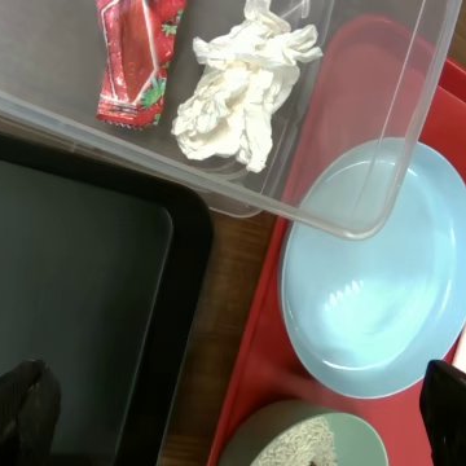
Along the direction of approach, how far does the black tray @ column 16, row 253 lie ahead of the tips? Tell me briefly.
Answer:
About 114 mm.
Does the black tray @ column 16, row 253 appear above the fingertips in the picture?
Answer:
Yes.
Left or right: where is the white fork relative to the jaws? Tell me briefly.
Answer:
Right, no doubt.
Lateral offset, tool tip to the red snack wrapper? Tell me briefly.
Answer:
49 mm left, approximately.
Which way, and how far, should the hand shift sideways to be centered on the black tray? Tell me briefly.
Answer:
112 mm left to line up with the black tray.
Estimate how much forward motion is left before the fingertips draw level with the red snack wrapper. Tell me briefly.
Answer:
Roughly 162 mm.
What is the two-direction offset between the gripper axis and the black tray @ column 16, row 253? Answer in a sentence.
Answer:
It's 112 mm left and 29 mm down in the gripper's frame.
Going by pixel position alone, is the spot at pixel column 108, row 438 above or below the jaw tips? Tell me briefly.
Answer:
In the 2D image, the spot at pixel column 108, row 438 is below the jaw tips.
